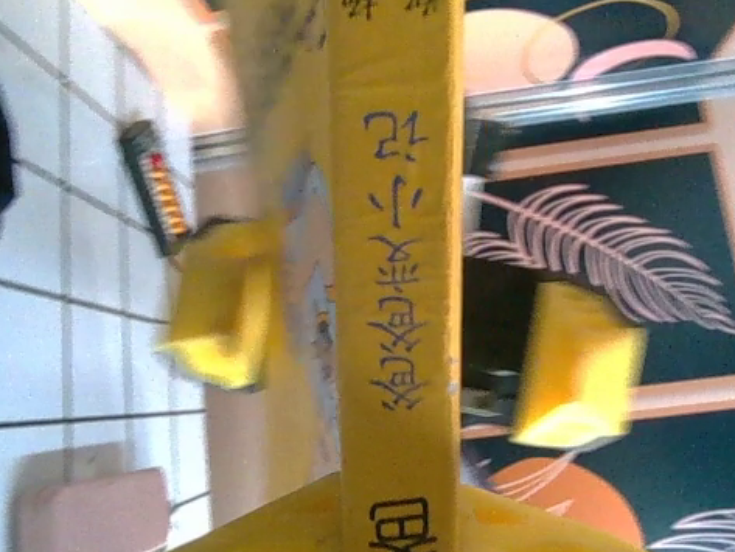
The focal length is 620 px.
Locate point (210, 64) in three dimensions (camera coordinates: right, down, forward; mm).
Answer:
(-186, -251, 736)

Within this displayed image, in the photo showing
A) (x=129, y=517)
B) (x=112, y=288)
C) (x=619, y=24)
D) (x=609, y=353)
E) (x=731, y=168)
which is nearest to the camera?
(x=609, y=353)

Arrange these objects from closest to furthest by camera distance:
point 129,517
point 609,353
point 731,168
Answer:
1. point 609,353
2. point 129,517
3. point 731,168

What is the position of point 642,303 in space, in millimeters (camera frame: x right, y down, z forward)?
(370, 38, 814)

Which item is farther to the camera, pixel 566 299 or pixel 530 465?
pixel 530 465

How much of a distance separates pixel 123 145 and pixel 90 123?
0.174 ft

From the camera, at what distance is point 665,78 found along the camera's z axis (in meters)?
0.836

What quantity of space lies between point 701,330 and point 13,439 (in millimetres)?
782

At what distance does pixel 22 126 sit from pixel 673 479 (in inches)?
31.88

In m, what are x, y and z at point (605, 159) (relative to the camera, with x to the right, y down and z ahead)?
(0.337, -0.165, 0.862)

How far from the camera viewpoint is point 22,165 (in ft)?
1.590

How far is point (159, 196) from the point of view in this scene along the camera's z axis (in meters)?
0.686

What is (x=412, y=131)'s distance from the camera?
1.87 inches

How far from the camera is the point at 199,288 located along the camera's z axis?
6.96 inches

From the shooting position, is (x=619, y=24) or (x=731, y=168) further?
(x=731, y=168)

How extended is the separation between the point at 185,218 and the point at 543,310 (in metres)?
0.609

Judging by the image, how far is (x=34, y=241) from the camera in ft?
1.599

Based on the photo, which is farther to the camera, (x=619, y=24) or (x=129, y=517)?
(x=619, y=24)

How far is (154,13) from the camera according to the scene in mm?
635

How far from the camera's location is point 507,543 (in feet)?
0.233

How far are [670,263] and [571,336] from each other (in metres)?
0.732

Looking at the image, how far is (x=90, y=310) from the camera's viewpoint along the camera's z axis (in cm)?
55.6

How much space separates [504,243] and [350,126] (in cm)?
83.5
